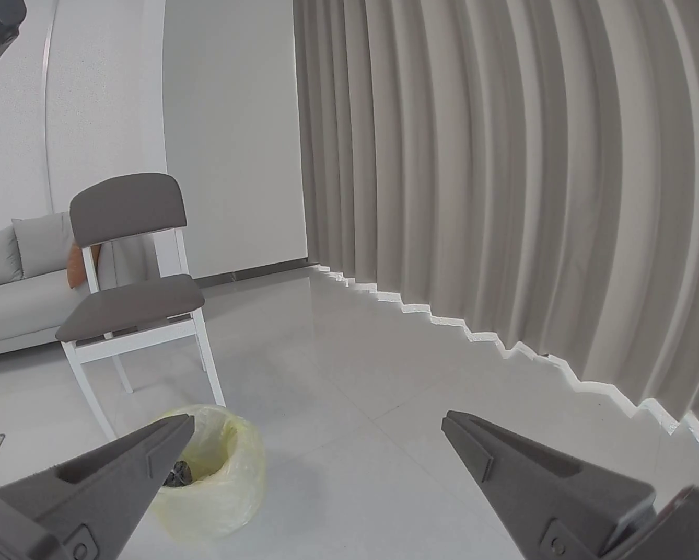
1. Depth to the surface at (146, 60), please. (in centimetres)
Relative to the camera, the surface at (146, 60) sits at a depth of 93.3cm.
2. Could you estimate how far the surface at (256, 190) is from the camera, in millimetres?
The range from the camera to the surface at (256, 190) is 2109mm.
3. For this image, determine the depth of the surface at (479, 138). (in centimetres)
In camera coordinates, the surface at (479, 138) has a depth of 102.6cm.
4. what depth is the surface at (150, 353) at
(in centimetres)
The range from the camera to the surface at (150, 353) is 109.7cm.
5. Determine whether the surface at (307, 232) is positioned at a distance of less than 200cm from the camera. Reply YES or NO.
NO
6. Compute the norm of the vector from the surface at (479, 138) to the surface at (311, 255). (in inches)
A string stretched from the surface at (479, 138) to the surface at (311, 255) would measure 69.8in.
